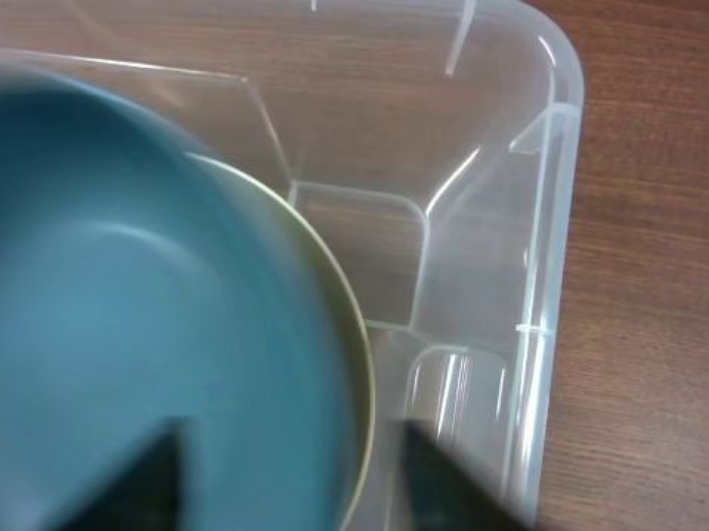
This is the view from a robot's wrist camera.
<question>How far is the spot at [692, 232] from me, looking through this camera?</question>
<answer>It's 26.1 cm away.</answer>
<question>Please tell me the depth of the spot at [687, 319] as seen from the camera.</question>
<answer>Roughly 25.3 cm.</answer>
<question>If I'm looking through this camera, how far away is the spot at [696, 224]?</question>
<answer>That's 26.1 cm.</answer>
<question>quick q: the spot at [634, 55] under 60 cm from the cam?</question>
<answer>Yes.</answer>
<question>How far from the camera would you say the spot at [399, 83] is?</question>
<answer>The depth is 27.5 cm.</answer>
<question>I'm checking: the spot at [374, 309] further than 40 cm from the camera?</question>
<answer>No.</answer>
